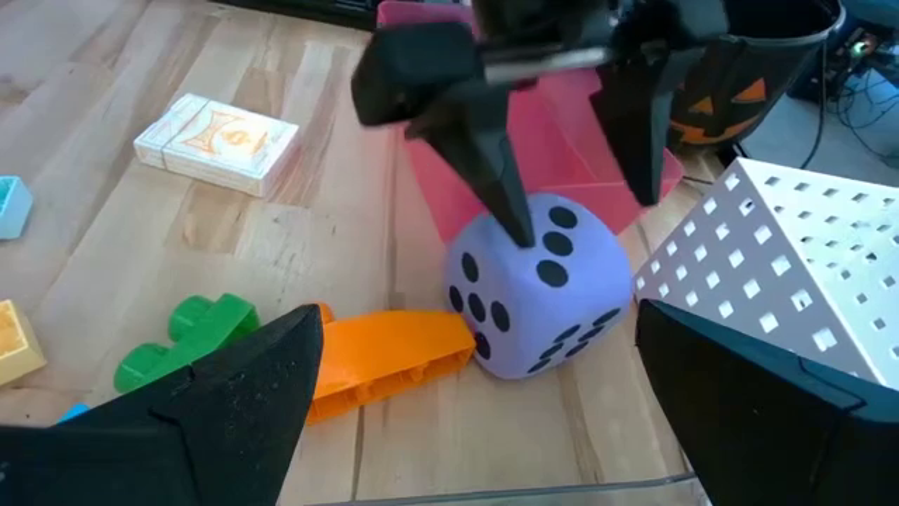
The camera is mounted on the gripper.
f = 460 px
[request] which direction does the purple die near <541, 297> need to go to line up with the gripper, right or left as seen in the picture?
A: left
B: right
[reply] A: left
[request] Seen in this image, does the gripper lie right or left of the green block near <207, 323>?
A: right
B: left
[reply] A: right
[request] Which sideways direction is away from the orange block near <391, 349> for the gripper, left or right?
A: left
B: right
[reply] B: right
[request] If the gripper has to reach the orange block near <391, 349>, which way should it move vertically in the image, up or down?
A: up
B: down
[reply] B: down
